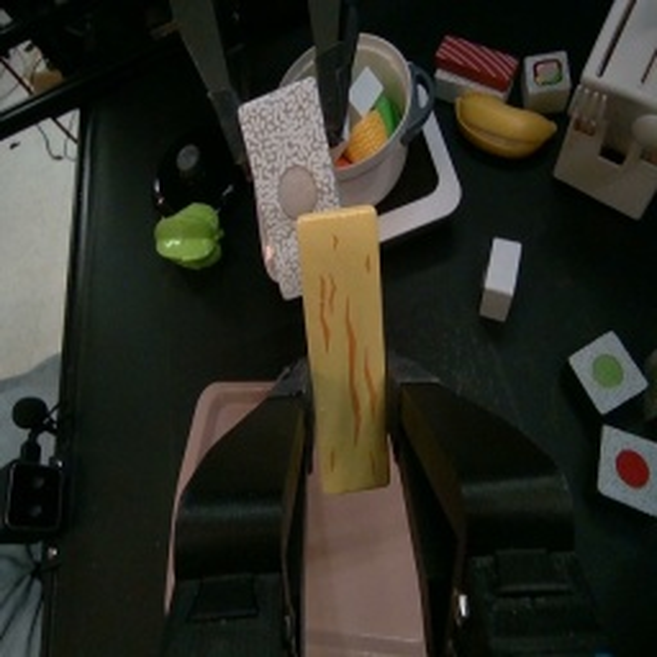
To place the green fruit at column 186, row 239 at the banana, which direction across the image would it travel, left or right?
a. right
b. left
a. right

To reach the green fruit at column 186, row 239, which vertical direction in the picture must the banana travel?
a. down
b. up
a. down

